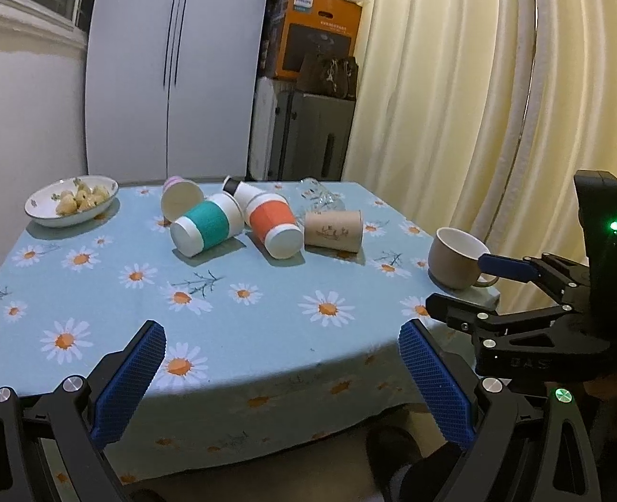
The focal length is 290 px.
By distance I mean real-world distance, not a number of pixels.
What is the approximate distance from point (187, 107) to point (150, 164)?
0.398 m

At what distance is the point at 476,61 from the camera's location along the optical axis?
30.65 inches

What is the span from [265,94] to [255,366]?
1.580 meters

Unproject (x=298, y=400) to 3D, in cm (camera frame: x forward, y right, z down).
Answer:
(30.1, -0.9, 16.8)

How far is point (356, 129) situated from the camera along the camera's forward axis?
1343mm

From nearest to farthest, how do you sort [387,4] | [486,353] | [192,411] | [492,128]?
[486,353]
[192,411]
[492,128]
[387,4]

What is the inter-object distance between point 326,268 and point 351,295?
0.212 feet

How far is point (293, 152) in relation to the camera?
4.408ft

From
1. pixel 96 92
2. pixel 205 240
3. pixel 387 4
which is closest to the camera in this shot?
pixel 205 240

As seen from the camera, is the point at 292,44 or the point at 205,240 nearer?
the point at 205,240

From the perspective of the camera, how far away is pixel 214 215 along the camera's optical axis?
388 millimetres

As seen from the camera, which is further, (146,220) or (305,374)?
(146,220)

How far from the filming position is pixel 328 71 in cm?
120.8

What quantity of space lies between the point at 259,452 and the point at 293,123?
1.304m

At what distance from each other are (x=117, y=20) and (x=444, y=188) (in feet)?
5.983

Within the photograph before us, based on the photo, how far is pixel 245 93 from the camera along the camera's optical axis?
1.519 metres

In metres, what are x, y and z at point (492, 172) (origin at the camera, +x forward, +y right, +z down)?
(0.847, 0.642, -0.262)

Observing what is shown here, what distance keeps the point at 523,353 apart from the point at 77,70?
1.825 meters

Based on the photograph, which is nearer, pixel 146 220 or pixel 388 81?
pixel 146 220

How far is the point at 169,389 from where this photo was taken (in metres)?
0.216

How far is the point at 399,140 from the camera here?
3.984 ft

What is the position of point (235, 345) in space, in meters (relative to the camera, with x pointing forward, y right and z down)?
(0.279, -0.072, 0.096)

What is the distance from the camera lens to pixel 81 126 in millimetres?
1181
